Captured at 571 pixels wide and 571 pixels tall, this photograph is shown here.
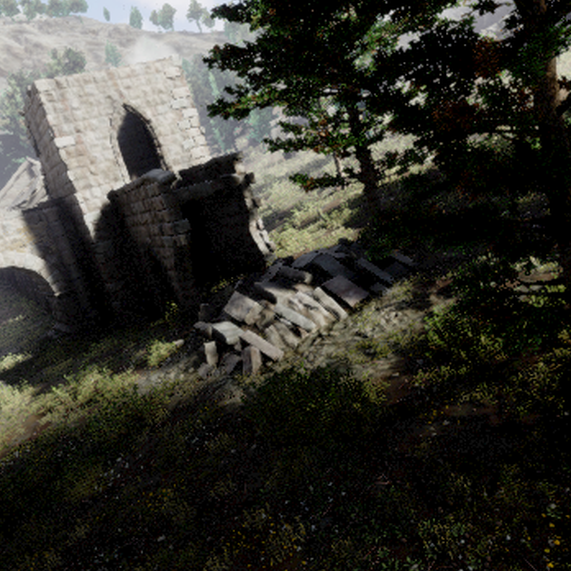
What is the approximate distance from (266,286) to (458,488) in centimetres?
841

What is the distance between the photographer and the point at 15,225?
68.8ft

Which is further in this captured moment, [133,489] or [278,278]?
[278,278]

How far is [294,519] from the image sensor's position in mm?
6987

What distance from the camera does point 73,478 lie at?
10445mm

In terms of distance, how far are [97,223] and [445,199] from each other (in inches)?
511

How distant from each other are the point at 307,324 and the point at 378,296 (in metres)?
1.92

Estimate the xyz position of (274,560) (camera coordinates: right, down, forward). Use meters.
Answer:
(-0.14, 3.37, 6.49)

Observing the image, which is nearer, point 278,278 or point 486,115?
point 486,115

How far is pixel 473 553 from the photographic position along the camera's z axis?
228 inches

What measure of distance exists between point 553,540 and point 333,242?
13.6m

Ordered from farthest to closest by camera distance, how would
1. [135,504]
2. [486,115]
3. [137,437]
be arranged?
[137,437] → [135,504] → [486,115]

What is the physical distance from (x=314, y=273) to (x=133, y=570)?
8.58 m

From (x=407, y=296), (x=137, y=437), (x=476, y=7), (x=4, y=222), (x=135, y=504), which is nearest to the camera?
(x=476, y=7)

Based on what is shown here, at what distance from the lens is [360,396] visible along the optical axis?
28.4 ft

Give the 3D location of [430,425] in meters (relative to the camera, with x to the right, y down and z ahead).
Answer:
(2.13, 2.05, 7.79)

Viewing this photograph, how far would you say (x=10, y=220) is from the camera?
20882mm

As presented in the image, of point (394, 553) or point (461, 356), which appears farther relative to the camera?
point (461, 356)

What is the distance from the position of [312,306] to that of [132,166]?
17.2 metres

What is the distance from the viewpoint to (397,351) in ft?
33.5

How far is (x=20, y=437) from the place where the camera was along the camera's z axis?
15.4 meters

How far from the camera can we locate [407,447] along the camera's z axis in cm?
755

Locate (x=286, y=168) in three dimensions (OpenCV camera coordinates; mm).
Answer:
(40, -9201, 40958)
